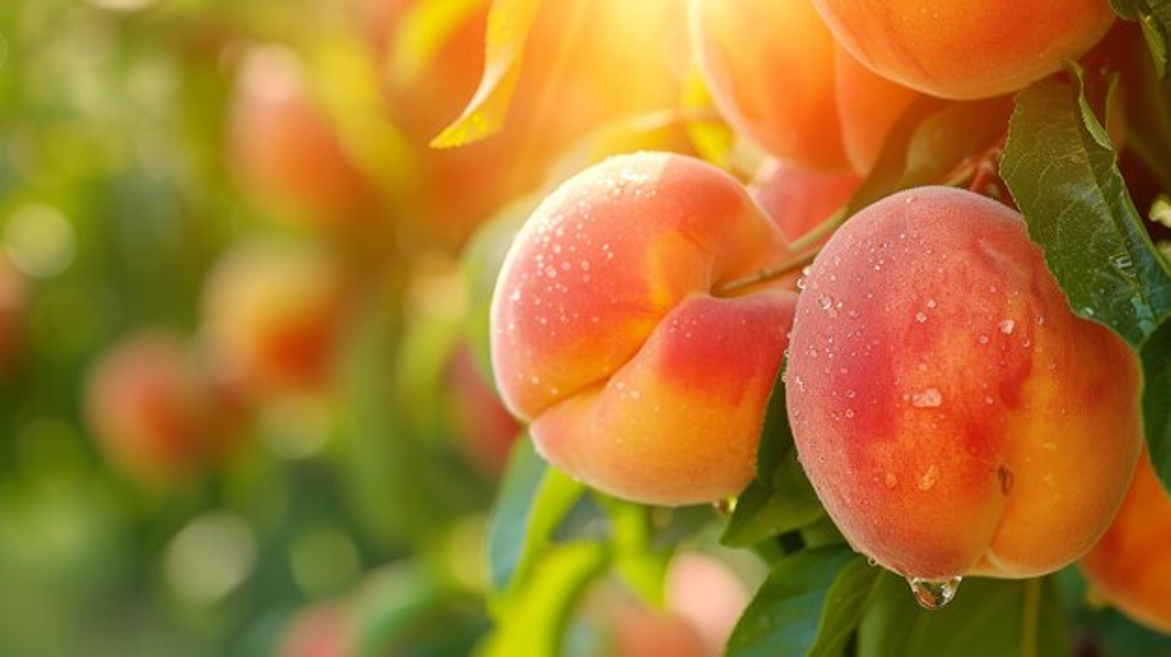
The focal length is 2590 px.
The red-blushed peach @ (958, 394) appears at a camera distance of 18 in.
The spot at (597, 405) appears at a camera distance of 20 in.
The green leaf @ (773, 483) appears at a camera distance of 20 in.
The spot at (936, 540) appears at a camera distance of 18 in.
The spot at (526, 377) appears at a camera distance of 20 in.
The spot at (745, 27) appears at a camera distance of 21 in.
